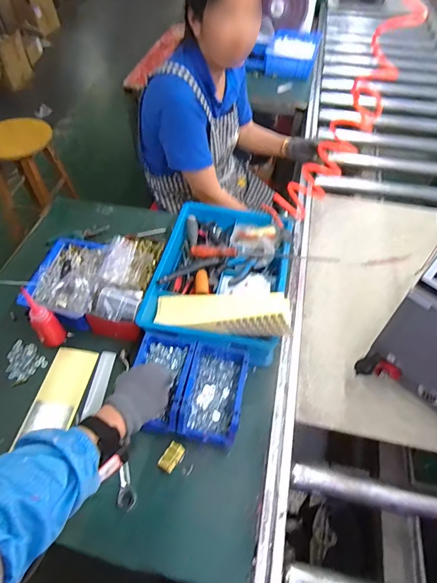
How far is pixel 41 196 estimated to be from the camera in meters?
1.486

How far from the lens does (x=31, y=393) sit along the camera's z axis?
0.708m

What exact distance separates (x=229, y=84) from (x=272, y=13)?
0.839 m

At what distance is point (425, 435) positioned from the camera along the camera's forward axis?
26.16 inches

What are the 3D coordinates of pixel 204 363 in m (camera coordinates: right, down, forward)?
(-0.027, 0.139, 0.682)

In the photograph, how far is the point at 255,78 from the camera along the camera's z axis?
156.5 cm

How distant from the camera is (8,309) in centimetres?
77.5

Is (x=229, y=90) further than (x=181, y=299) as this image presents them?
Yes

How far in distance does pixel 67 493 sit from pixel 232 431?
10.87 inches

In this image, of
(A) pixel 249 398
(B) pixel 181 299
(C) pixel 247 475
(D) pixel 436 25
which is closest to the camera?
(C) pixel 247 475

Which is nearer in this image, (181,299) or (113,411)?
(113,411)

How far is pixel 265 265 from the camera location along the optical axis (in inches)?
32.69

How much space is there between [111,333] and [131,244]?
0.728 feet

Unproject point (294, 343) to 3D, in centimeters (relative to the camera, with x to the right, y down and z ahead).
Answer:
(16.8, 11.5, 78.1)

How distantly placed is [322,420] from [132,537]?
380mm

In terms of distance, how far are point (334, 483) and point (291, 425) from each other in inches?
4.59

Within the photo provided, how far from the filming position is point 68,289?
2.446ft

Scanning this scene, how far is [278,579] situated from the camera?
0.538 m

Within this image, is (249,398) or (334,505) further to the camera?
(334,505)

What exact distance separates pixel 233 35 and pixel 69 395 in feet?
2.977

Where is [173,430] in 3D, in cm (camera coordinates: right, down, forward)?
(-7.7, 23.8, 61.0)

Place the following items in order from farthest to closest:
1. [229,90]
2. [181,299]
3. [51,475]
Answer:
[229,90], [181,299], [51,475]

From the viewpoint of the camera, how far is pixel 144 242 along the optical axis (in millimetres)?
857
